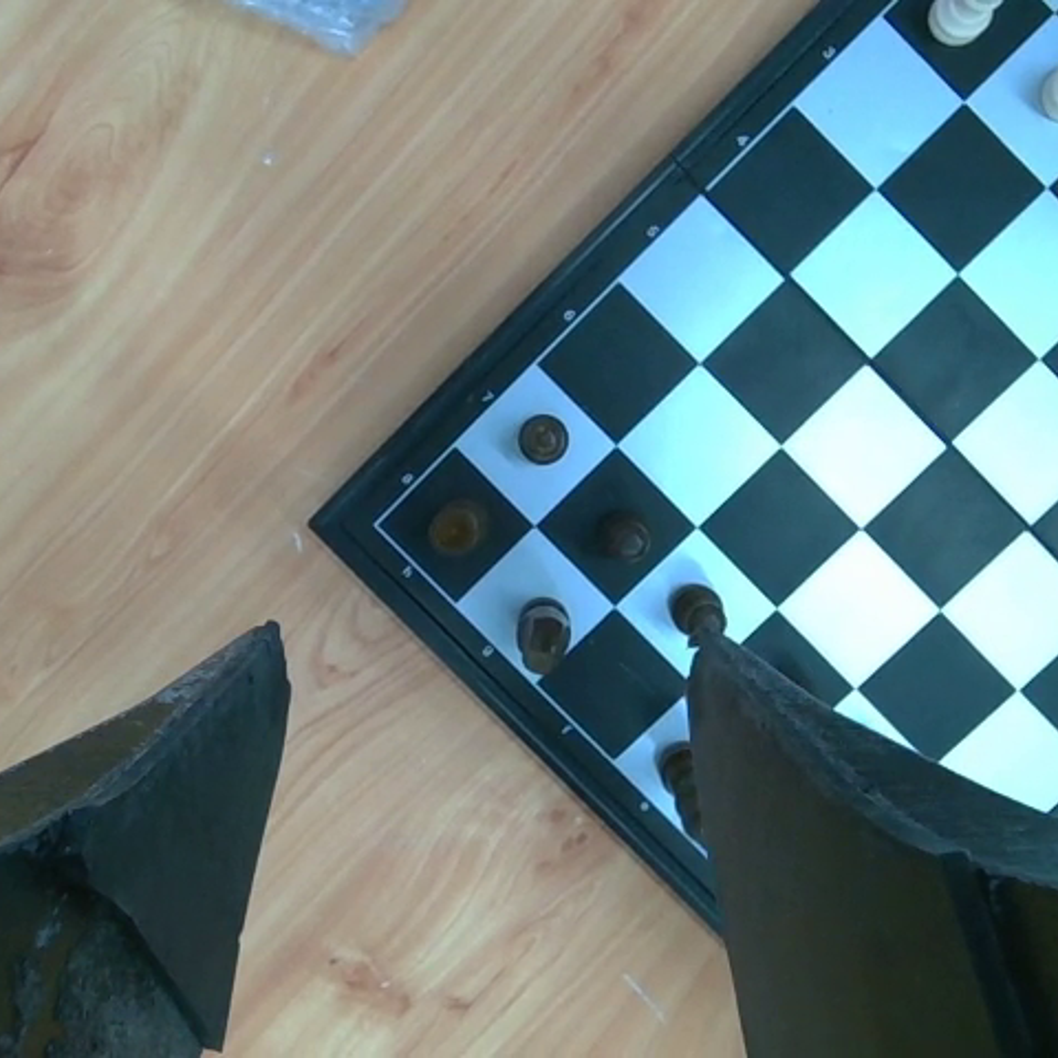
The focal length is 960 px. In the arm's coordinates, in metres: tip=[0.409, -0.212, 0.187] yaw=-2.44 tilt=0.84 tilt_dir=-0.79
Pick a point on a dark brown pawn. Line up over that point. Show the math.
Dark brown pawn: pixel (538, 618)
Going straight down, the gripper lands at: (529, 569)
Offset right in the image ≈ 0.003 m
Offset up in the image ≈ -0.015 m
Image right, in the arm's axes = (cos(yaw), sin(yaw)) = (cos(-2.44), sin(-2.44)) = (-0.764, -0.645)
Image up, in the arm's axes = (-sin(yaw), cos(yaw)) = (0.645, -0.764)
Move = offset right × image right + offset up × image up = 0.003 × (-0.764, -0.645) + (-0.015) × (0.645, -0.764) = (-0.012, 0.010) m
Target = tip + move = (0.409, -0.212) + (-0.012, 0.010) = (0.397, -0.202) m
Length of the move = √((-0.012)² + 0.010²) = 0.016 m
Lined up already (within 0.02 m)? 0.016 < 0.02, so yes
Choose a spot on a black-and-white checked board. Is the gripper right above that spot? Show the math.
Black-and-white checked board: pixel (884, 362)
Going straight down, the gripper lands at: (529, 569)
Offset right in the image ≈ 0.107 m
Offset up in the image ≈ 0.066 m
Image right, in the arm's axes = (cos(yaw), sin(yaw)) = (cos(-2.44), sin(-2.44)) = (-0.764, -0.645)
Image up, in the arm's axes = (-sin(yaw), cos(yaw)) = (0.645, -0.764)
Move = offset right × image right + offset up × image up = 0.107 × (-0.764, -0.645) + 0.066 × (0.645, -0.764) = (-0.039, -0.119) m
Target = tip + move = (0.409, -0.212) + (-0.039, -0.119) = (0.370, -0.331) m
Length of the move = √((-0.039)² + (-0.119)²) = 0.125 m
Lined up (within 0.02 m)? 0.125 ≥ 0.02, so no
